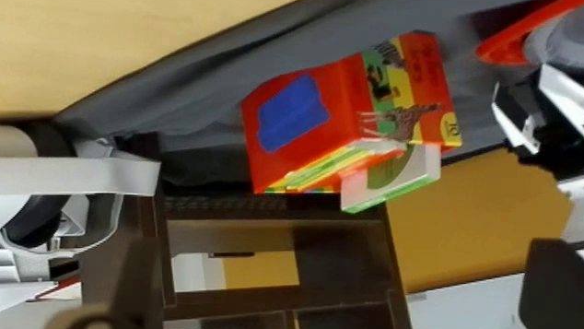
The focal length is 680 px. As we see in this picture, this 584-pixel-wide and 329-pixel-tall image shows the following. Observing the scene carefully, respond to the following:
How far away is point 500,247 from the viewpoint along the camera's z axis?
5.271 ft

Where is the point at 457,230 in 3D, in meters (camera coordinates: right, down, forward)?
(0.389, 0.160, 1.667)

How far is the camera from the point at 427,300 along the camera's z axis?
1.700 m

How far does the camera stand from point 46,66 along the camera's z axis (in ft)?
1.640

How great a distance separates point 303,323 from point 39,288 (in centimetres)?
106.4

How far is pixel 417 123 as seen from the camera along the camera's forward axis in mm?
517

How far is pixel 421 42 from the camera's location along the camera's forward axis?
548 millimetres

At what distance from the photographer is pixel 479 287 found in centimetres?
164.0

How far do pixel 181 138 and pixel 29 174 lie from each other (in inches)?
6.55

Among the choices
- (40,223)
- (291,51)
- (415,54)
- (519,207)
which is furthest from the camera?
(519,207)

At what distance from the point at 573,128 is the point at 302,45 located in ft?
0.831

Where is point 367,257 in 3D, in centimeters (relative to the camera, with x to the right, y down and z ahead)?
(8.7, 10.9, 80.0)

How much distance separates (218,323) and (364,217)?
0.674ft

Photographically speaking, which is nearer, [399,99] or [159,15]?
[159,15]

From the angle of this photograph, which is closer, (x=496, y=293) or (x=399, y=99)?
(x=399, y=99)

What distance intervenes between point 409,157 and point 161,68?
0.664 feet

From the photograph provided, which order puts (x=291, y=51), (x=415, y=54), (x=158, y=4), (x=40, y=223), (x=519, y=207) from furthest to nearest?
(x=519, y=207) > (x=40, y=223) > (x=415, y=54) > (x=291, y=51) > (x=158, y=4)

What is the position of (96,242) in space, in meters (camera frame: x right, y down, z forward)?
(-0.188, 0.075, 0.631)

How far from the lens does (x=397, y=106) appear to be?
51.1 centimetres

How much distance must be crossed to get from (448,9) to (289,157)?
0.545 ft

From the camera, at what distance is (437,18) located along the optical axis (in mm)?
462

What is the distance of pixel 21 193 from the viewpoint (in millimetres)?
539

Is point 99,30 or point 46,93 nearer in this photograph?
point 99,30
